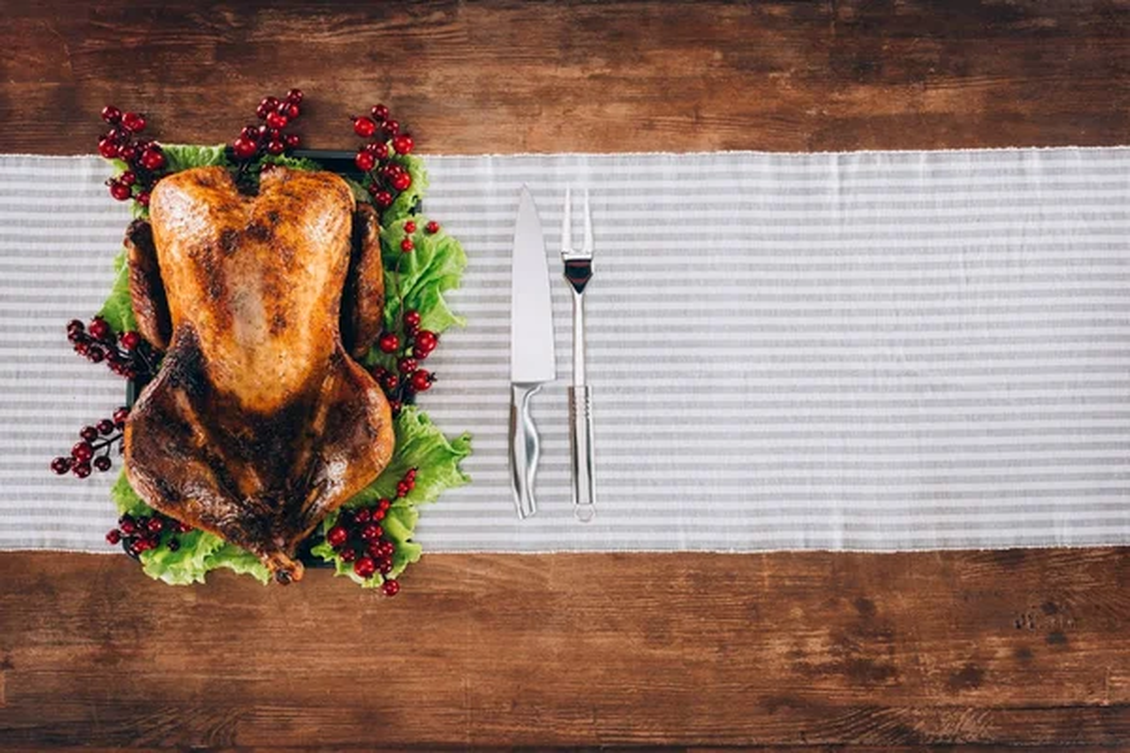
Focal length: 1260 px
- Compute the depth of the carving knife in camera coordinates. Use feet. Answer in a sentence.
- The distance from the camera to the carving knife comes out to 4.1 feet.
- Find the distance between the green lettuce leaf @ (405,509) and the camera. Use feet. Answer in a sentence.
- The green lettuce leaf @ (405,509) is at a depth of 3.9 feet.
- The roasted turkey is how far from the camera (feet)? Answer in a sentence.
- The image puts the roasted turkey at a depth of 3.5 feet.
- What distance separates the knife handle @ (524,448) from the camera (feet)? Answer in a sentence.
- The estimated depth of the knife handle @ (524,448) from the camera is 4.1 feet.
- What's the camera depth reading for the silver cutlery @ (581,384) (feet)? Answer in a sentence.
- The silver cutlery @ (581,384) has a depth from the camera of 4.1 feet.
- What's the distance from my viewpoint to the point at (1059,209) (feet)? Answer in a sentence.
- From the look of it, the point at (1059,209) is 4.2 feet from the camera.
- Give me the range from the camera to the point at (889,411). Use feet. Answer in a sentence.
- The depth at the point at (889,411) is 4.2 feet.
